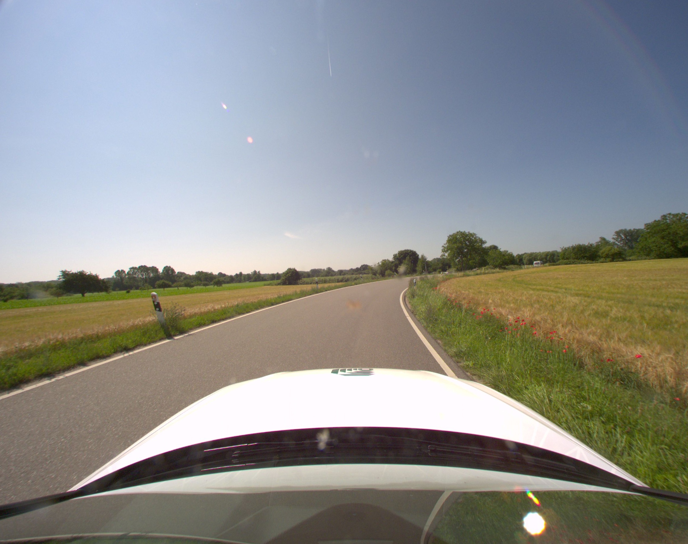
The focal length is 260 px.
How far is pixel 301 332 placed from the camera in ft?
21.5

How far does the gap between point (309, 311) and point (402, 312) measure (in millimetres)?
3513

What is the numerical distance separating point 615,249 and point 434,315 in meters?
102

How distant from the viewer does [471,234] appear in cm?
7296

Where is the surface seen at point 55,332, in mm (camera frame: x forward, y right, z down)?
(9897, -11275, 2343)

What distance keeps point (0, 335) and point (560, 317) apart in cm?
1998

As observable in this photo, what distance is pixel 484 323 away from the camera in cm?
681

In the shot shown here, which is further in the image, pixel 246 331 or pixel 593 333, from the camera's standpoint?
pixel 246 331

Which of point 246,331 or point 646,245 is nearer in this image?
point 246,331

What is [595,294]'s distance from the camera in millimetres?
12025

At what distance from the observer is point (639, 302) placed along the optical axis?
9615mm

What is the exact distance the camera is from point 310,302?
12818 mm

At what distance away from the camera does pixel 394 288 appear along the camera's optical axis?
2250 cm

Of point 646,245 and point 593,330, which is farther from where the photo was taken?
point 646,245

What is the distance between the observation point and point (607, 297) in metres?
11.1

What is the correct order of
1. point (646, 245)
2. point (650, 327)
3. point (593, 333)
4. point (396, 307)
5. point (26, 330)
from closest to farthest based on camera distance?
point (593, 333), point (650, 327), point (396, 307), point (26, 330), point (646, 245)

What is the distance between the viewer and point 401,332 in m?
6.41

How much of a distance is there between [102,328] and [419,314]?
461 inches

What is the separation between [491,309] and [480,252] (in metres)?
71.8

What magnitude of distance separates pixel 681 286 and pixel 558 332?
14560 mm

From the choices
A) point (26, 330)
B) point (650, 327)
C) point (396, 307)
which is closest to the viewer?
point (650, 327)

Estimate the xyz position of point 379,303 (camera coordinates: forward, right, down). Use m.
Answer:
(12.26, 1.44, 1.54)

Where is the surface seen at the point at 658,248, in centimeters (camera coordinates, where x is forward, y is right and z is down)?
(7221, 8685, -599)
